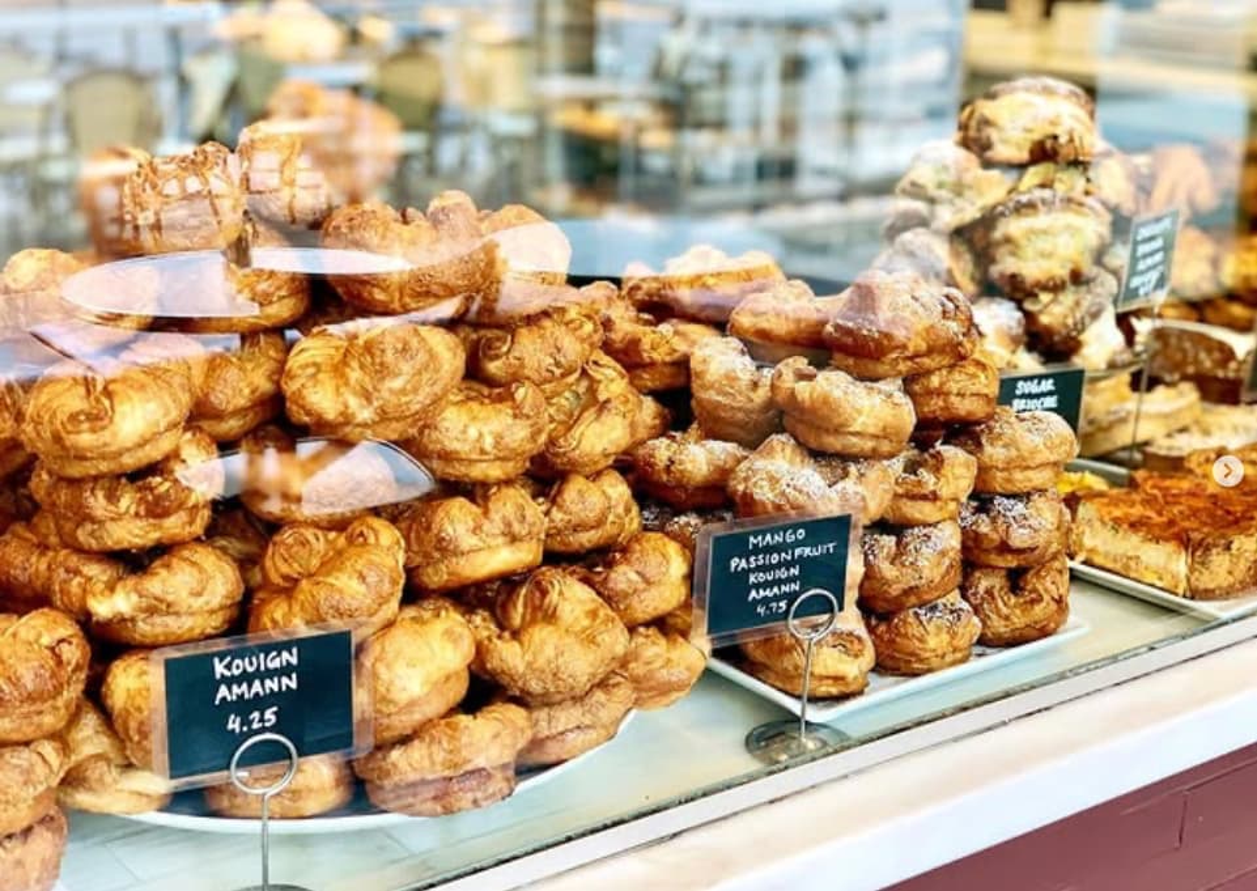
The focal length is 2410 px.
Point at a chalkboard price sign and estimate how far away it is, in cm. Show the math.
Pixel: (253, 700)
Edges: (156, 724), (352, 677)
Span in pixels = sqrt((352 - 156)^2 + (724 - 677)^2) = 202 px
Real span: about 10.0 cm
Distance = focal length * real span / span in pixels = 2410 * 10.0 / 202 = 119.3 cm
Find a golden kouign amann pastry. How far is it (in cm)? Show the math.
Pixel: (136, 500)
Edges: (50, 518), (223, 482)
Span in pixels = sqrt((223 - 50)^2 + (518 - 482)^2) = 177 px
Real span: about 9.0 cm
Distance = focal length * real span / span in pixels = 2410 * 9.0 / 177 = 122.5 cm
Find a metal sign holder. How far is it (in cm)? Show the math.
Pixel: (799, 730)
Edges: (782, 763), (822, 588)
Span in pixels = sqrt((822 - 782)^2 + (763 - 588)^2) = 180 px
Real span: about 10.5 cm
Distance = focal length * real span / span in pixels = 2410 * 10.5 / 180 = 140.6 cm
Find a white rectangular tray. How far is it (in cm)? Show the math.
Pixel: (894, 682)
Edges: (710, 669), (1090, 629)
Span in pixels = sqrt((1090 - 710)^2 + (669 - 629)^2) = 382 px
Real span: about 23.3 cm
Distance = focal length * real span / span in pixels = 2410 * 23.3 / 382 = 147.0 cm
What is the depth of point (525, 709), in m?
1.317
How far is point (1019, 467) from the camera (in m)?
1.520
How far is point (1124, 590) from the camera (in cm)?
166.0
